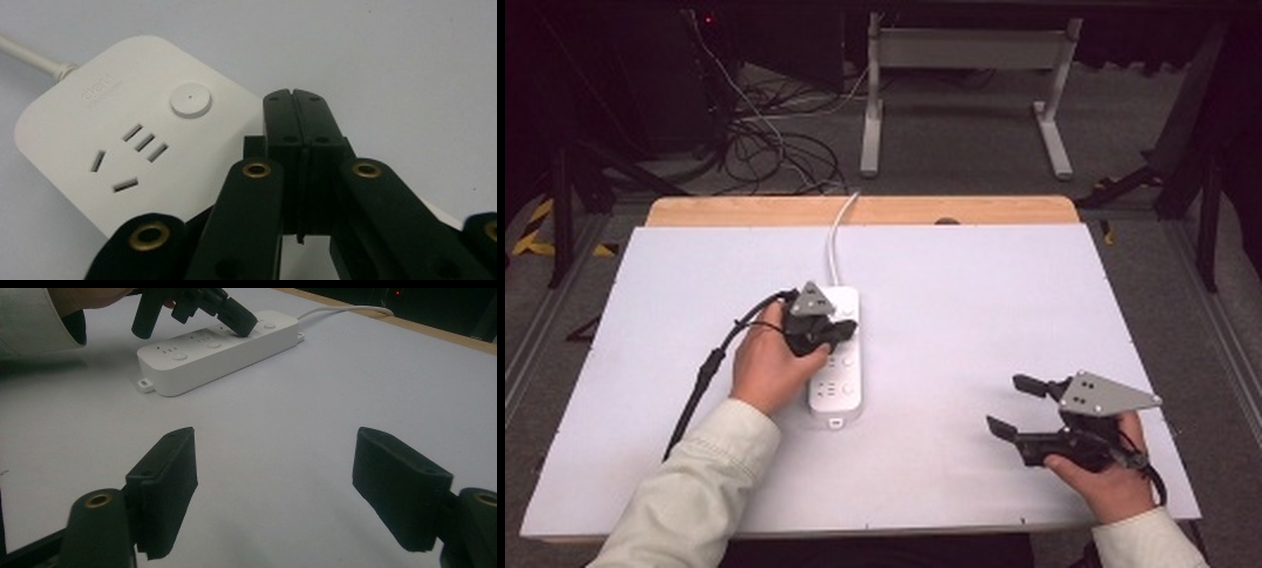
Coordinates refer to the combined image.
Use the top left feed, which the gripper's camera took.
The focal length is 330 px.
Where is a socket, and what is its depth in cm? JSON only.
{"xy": [128, 154], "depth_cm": 10.9}
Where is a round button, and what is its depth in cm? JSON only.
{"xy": [190, 99], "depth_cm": 11.9}
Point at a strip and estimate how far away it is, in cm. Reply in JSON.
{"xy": [67, 143], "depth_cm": 11.1}
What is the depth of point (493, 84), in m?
0.167
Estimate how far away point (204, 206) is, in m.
0.100
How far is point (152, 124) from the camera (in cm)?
11.5
